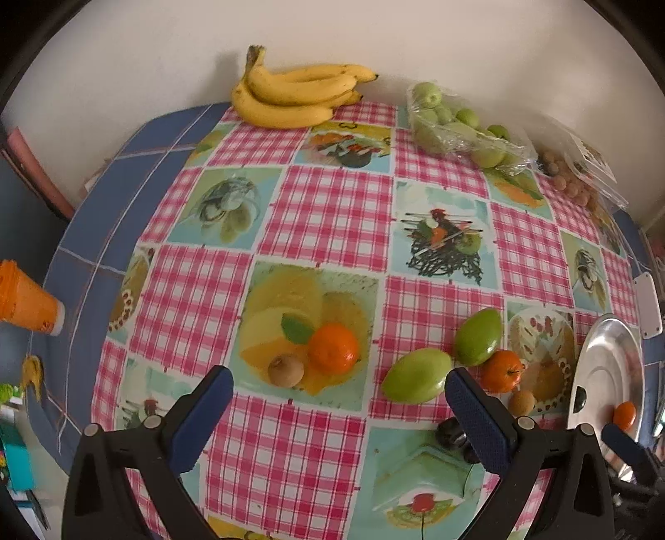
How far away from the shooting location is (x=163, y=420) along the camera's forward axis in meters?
0.062

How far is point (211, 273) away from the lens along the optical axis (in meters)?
0.225

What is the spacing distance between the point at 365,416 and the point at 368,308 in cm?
8.9

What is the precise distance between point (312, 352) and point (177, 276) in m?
0.164

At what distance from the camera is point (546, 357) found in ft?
0.627

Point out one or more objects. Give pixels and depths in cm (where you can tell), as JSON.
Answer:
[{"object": "green mango", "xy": [478, 337], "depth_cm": 17.2}, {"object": "orange cup", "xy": [27, 297]}, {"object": "green apple", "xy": [417, 375], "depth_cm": 16.1}, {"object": "steel bowl", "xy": [599, 362]}]

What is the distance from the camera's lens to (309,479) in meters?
0.160

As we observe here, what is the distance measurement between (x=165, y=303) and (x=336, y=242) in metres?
0.182

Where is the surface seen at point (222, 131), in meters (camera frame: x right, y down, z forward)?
(-0.182, -0.257, 0.318)

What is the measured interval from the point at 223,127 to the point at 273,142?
0.122 metres

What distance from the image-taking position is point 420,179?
0.265m

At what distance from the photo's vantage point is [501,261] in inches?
9.08

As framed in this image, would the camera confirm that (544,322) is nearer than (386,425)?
No

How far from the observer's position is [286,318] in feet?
0.689

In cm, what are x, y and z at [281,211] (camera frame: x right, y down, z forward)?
(-5.7, -8.3, 25.1)

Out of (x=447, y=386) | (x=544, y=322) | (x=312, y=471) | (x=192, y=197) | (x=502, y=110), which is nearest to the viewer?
(x=447, y=386)

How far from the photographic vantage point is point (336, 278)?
22.2 cm

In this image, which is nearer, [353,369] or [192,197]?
[353,369]
